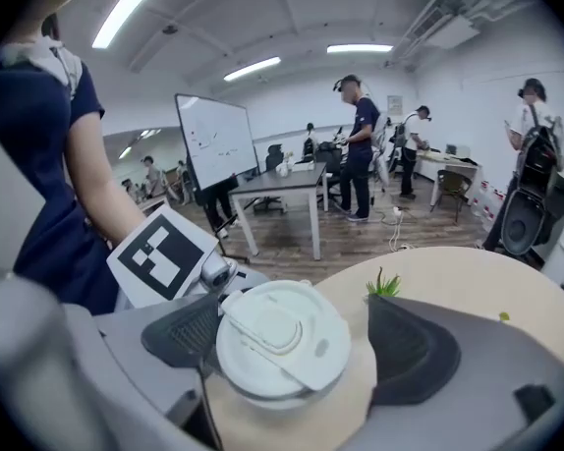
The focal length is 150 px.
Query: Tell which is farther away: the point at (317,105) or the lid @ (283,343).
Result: the point at (317,105)
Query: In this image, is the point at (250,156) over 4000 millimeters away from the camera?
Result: no
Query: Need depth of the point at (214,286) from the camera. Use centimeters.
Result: 12.0 centimeters
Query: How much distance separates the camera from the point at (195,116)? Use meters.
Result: 1.062 meters
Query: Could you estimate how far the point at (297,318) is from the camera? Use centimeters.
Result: 8.0 centimeters
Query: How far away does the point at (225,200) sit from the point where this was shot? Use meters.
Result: 2.158 meters
